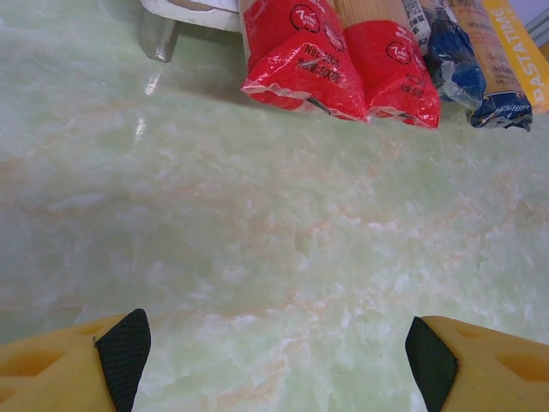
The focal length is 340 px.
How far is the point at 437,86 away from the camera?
292 millimetres

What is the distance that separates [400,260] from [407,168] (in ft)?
0.362

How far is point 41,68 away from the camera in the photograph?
0.216m

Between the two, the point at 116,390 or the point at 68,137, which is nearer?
the point at 116,390

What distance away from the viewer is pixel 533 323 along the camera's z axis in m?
0.366

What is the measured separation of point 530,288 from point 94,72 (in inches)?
19.25

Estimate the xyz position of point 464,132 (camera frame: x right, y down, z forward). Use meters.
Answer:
(0.257, -0.099, 0.452)

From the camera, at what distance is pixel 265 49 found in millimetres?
198

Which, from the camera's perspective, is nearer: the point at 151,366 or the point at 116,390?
the point at 116,390

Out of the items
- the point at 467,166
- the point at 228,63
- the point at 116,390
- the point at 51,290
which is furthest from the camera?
the point at 467,166

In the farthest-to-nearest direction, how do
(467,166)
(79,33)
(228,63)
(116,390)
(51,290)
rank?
(467,166) > (228,63) > (79,33) > (51,290) > (116,390)

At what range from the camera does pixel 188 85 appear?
0.873ft

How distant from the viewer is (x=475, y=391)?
0.066m

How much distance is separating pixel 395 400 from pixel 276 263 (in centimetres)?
13.6

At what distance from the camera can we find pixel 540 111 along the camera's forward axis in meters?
0.384

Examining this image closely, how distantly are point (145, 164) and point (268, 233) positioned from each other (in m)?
0.098

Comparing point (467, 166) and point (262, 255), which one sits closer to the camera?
point (262, 255)

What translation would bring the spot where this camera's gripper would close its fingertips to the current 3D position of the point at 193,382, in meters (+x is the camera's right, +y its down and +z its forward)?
(-0.047, 0.071, 0.096)

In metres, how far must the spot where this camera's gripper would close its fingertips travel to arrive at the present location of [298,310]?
0.151

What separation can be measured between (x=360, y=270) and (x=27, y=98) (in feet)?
0.866

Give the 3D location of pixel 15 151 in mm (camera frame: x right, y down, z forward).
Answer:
(-149, -31, 192)

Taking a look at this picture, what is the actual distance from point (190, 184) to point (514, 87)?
328 mm

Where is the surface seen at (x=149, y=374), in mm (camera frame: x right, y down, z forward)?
(-68, 92, 182)

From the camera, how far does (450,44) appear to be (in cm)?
28.7

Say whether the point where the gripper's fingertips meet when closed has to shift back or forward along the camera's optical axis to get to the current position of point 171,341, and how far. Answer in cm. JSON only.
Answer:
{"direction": "forward", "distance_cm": 9.8}

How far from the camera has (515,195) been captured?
1.491 ft

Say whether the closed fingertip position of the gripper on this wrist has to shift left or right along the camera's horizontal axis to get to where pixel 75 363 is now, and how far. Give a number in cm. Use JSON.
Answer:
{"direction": "left", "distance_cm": 4.0}
